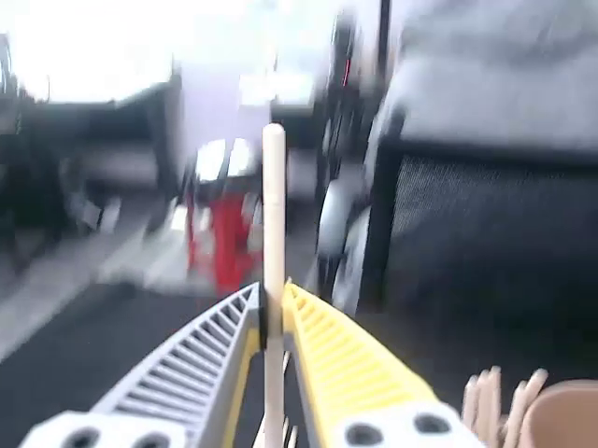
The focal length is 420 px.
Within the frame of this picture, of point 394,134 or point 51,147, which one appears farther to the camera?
point 51,147

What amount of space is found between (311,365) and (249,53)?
6.795ft

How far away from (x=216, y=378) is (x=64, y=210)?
230.0 centimetres

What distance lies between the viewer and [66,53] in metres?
2.010

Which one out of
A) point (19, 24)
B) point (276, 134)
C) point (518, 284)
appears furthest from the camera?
point (19, 24)

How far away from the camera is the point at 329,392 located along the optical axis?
0.290ft

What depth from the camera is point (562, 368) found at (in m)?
0.468

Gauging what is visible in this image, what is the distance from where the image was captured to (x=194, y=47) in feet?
6.667

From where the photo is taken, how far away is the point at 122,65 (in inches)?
84.25

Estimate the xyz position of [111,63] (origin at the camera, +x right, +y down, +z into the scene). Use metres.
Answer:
(-0.894, -0.784, 2.146)

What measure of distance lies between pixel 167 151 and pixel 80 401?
1.897m

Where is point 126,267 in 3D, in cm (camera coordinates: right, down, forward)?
(-71.4, 21.1, 186.6)

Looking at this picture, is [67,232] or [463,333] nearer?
[463,333]

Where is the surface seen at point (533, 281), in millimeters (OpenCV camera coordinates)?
(354, 90, 615)

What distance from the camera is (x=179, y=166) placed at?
2341mm

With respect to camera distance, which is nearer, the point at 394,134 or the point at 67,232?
the point at 394,134

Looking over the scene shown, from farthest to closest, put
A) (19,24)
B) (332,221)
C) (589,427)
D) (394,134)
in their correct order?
(19,24) → (332,221) → (394,134) → (589,427)

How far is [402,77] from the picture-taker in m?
0.792

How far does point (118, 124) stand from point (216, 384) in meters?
2.276

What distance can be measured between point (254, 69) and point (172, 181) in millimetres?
745

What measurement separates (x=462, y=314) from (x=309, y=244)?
132.9cm

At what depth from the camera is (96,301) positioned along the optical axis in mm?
588

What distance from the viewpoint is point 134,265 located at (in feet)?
6.161
